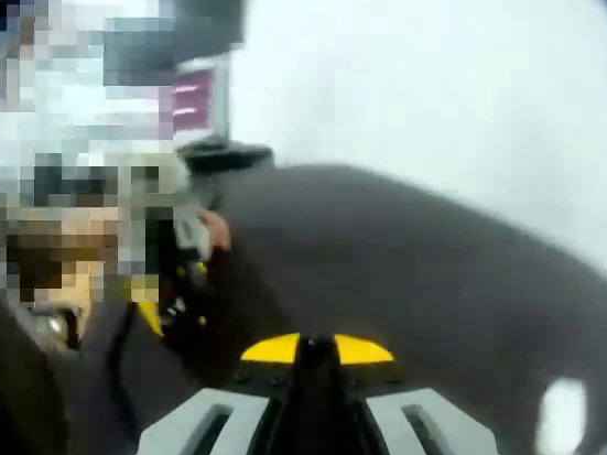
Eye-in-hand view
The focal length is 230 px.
Input: Can you estimate how far point (349, 357) is from point (264, 100)?
A: 155.6cm
B: 73.1cm
Output: A: 155.6cm
Input: what is distance of point (245, 182) to the camera
A: 248.0cm
B: 26.6cm
C: 117.8cm
D: 56.0cm
Output: D: 56.0cm
Input: What's the camera depth reading for point (223, 166)?
A: 197.6cm
B: 57.1cm
C: 86.4cm
D: 130.7cm
Output: D: 130.7cm
Input: Which one is closer up, point (260, 225) or point (469, 318)?
A: point (469, 318)
B: point (260, 225)
Output: A: point (469, 318)
Input: Point (264, 100) or point (134, 318), farther from camera?
A: point (264, 100)
B: point (134, 318)
Output: A: point (264, 100)
Input: Estimate how far from the lens point (349, 357) is.
A: 16.6cm
B: 8.3cm
Output: B: 8.3cm
